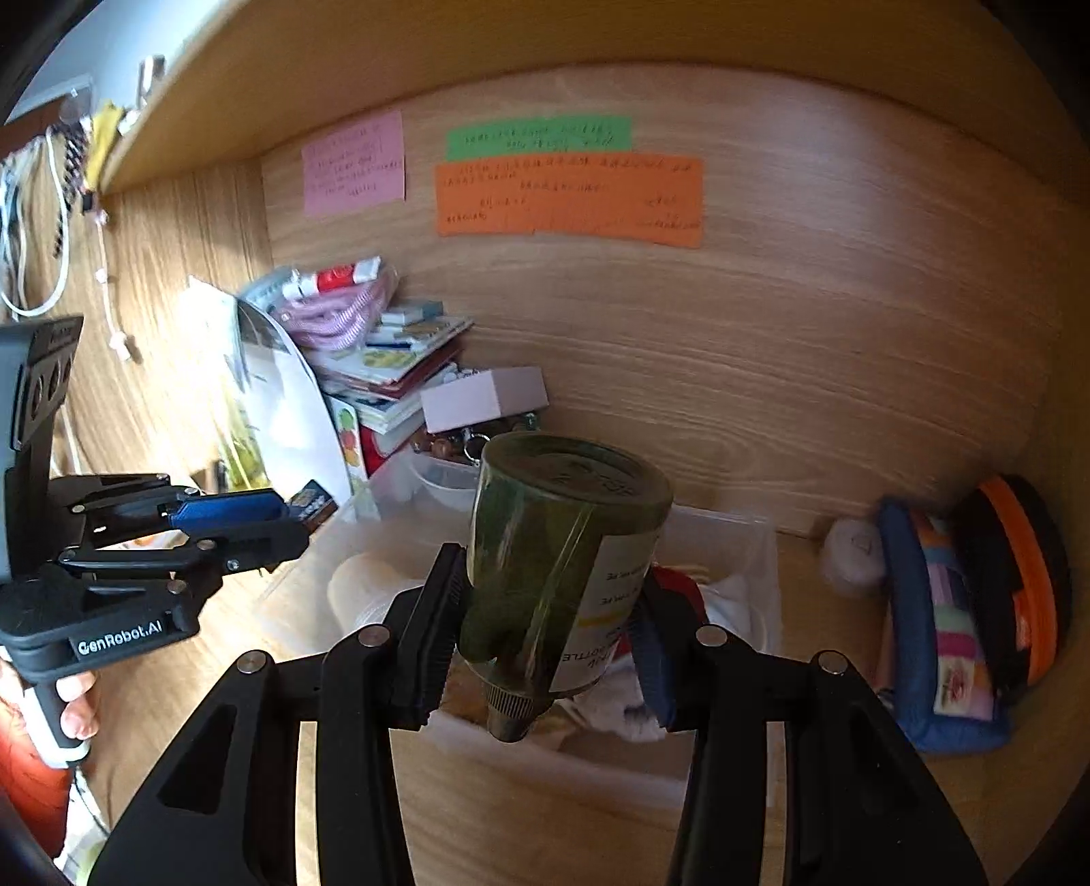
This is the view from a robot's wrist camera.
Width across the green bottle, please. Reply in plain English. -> Approximately 0.038 m.
